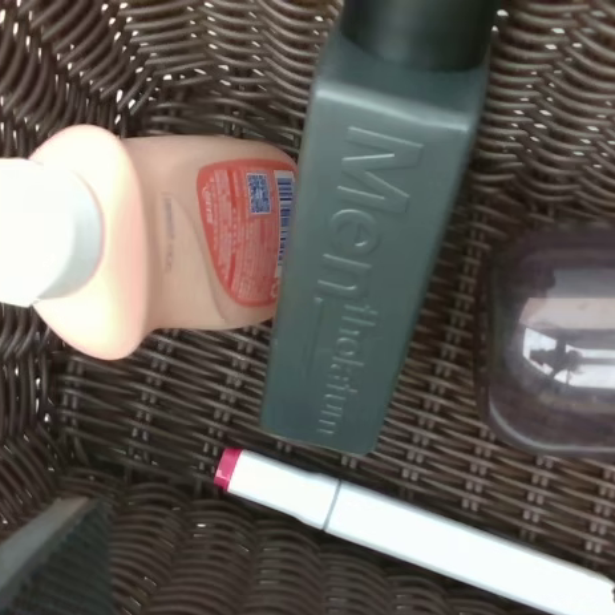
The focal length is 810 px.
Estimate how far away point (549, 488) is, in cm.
26.5
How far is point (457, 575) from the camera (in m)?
0.250
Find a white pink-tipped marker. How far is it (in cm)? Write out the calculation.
Position in the image: (421, 538)
Opposite edges: (415, 564), (434, 514)
Size in the image = √((434 − 415)² + (564 − 514)²) = 53 px
Real size ≈ 1.6 cm
Depth = focal length × real size ÷ size in the image = 810 × 1.6 ÷ 53 = 24.5 cm
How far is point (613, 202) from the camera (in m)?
0.258
